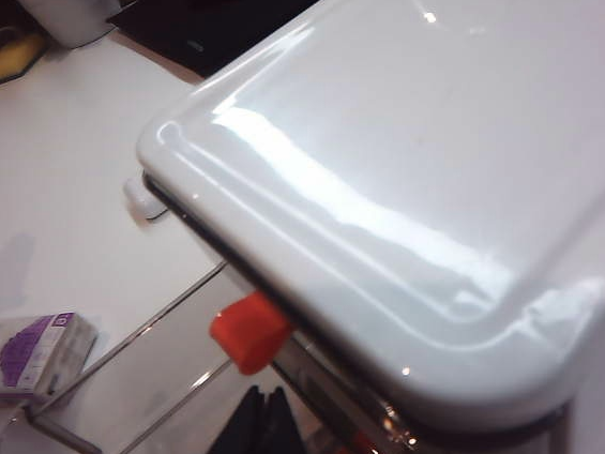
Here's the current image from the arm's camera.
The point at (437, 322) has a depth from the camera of 2.9 in.
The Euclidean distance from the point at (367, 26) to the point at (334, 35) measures 0.4 in.
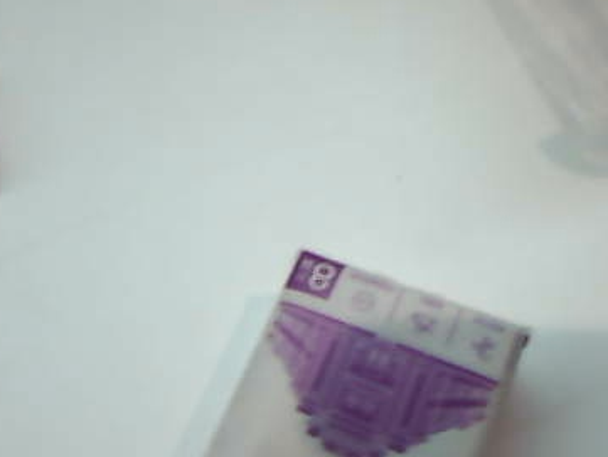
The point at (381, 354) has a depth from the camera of 6.1 in.
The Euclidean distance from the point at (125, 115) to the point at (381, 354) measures 4.5 in.
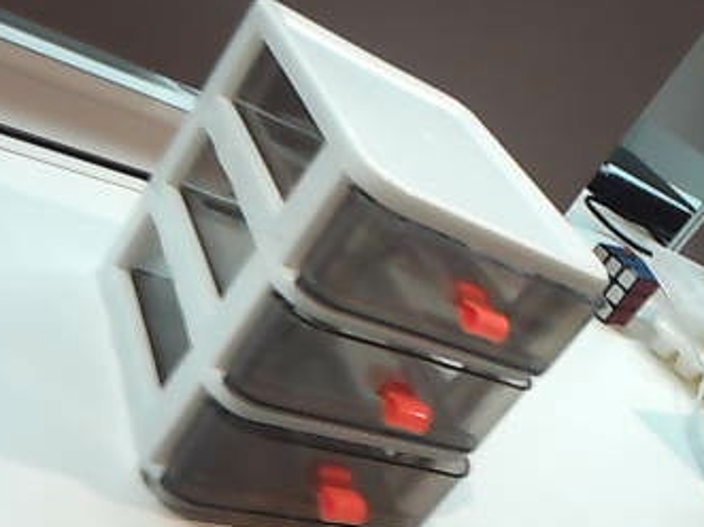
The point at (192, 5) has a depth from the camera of 28.1 in.
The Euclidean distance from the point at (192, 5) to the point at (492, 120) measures 11.3 in.
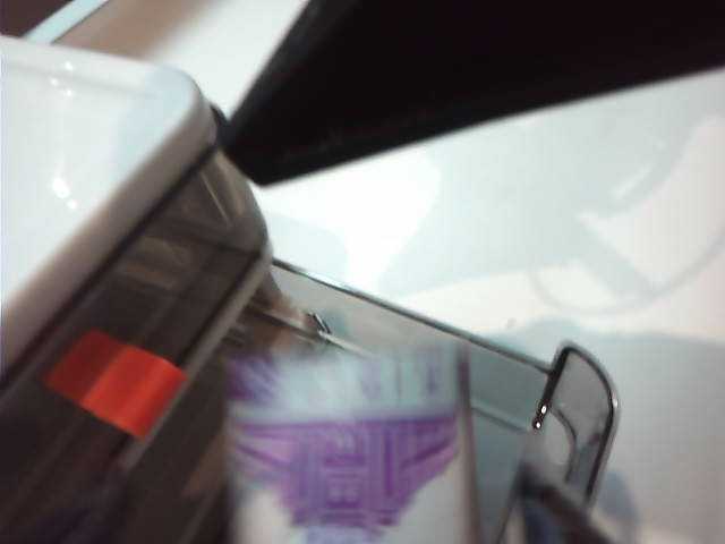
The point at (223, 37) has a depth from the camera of 16.8 in.
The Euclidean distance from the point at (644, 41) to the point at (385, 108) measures 1.6 in.
